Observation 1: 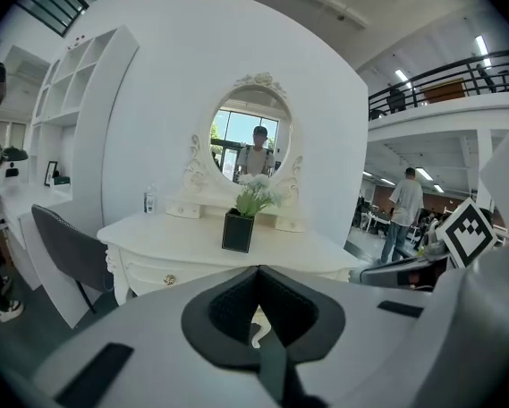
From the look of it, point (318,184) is eighty centimetres from the camera.
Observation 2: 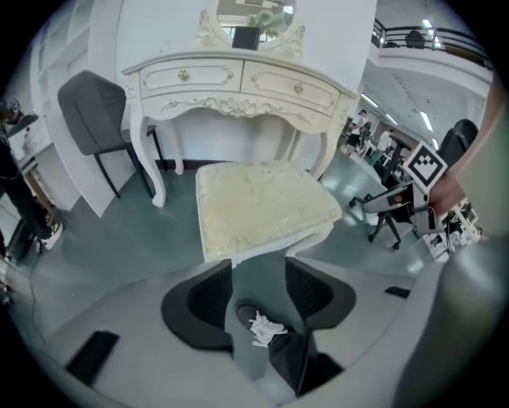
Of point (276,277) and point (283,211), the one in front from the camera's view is point (283,211).
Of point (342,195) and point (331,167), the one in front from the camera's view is point (342,195).
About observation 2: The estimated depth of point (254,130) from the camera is eighty-two centimetres.
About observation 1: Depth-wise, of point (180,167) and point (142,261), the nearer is point (142,261).
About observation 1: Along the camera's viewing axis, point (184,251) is thirty-six centimetres out.
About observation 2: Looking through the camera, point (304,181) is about thirty-three centimetres away.
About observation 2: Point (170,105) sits thirty-two centimetres from the camera.
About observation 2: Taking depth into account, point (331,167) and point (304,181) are one hundred fifty-nine centimetres apart.
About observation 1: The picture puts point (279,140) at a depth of seventy-three centimetres.
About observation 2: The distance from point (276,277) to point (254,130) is ninety-six centimetres.
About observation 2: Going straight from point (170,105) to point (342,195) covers one hundred forty-nine centimetres.
